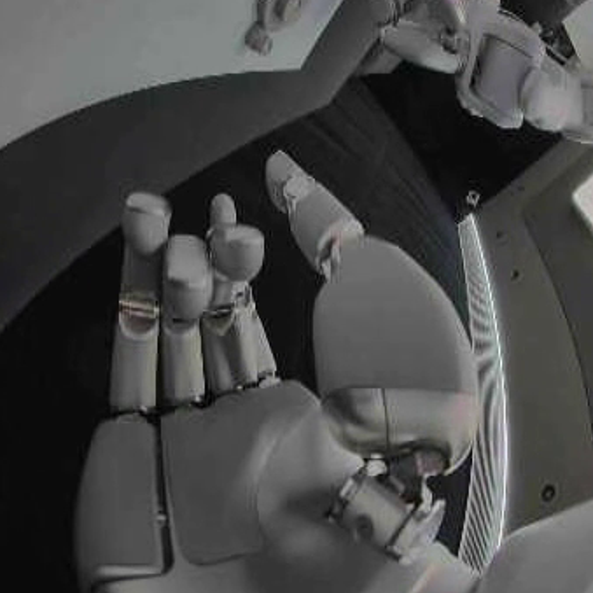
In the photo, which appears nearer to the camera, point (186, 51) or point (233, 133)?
point (186, 51)

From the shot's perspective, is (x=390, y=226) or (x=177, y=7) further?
(x=390, y=226)

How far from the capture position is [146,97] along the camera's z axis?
131 mm

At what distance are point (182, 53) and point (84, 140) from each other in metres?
0.087

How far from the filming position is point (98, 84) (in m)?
0.079

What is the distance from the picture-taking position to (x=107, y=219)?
185mm

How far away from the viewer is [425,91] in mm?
1938

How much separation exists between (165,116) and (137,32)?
94 millimetres

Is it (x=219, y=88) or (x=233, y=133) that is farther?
(x=233, y=133)

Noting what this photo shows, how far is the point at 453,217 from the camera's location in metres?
2.514

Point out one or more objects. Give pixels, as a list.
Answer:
- board [95,20]

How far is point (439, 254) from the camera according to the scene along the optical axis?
2004 mm

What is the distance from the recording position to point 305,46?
9.20 inches

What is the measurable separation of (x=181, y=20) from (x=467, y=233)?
3178 millimetres

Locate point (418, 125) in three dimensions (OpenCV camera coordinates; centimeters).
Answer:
(142.5, -148.8, 217.2)

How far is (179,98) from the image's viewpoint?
0.531ft

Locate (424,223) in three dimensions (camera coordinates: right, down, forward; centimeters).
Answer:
(118.5, -50.3, 195.8)

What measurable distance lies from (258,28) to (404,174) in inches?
88.03
